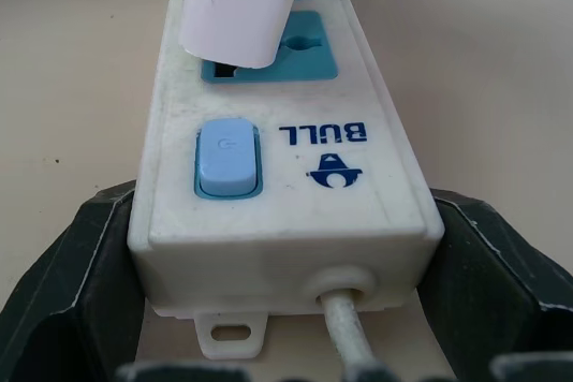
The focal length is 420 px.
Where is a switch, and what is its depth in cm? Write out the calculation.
Location: (226, 156)
Edges: (197, 158), (255, 158)
Apparent size = 255 - 197 = 58 px
Physical size ≈ 1.1 cm
Depth = focal length × physical size / apparent size = 420 × 1.1 / 58 = 8.0 cm
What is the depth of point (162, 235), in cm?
7.0
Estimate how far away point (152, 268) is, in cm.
7.4
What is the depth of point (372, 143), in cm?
8.3
